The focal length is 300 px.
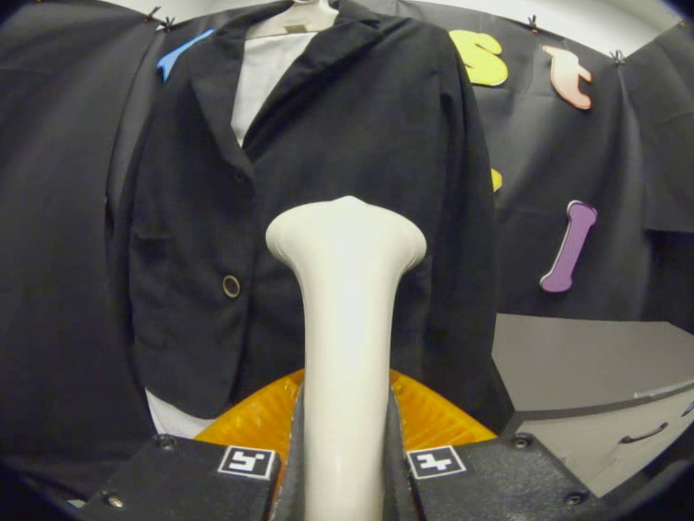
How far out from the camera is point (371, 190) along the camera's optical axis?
279 millimetres

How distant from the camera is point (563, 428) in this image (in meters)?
0.215

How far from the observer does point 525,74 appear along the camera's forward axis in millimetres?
616

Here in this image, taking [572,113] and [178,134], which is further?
[572,113]

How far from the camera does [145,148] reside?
12.01 inches

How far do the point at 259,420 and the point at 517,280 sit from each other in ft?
2.809

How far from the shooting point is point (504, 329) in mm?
467

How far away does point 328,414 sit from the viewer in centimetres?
9.9

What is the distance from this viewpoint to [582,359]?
32.7 cm

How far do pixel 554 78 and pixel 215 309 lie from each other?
1.117 m

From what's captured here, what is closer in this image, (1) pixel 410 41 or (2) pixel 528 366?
(1) pixel 410 41

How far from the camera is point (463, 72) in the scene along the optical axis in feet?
0.902

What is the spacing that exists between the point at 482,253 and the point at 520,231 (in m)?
0.561

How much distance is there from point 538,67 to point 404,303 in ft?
3.241

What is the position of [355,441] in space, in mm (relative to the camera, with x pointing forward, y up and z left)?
(91, -76, -3)

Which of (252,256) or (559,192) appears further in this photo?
(559,192)

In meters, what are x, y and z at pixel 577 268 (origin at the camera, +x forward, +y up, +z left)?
(0.741, -0.035, -0.728)

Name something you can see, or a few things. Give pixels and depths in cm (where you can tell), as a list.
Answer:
- grey cabinet [612, 368]
- orange ribbed disc [430, 416]
- brown button [232, 287]: 29.0 cm
- white shirt [262, 80]: 28.5 cm
- cream garment steamer [346, 351]: 11.5 cm
- pale hanger [303, 15]
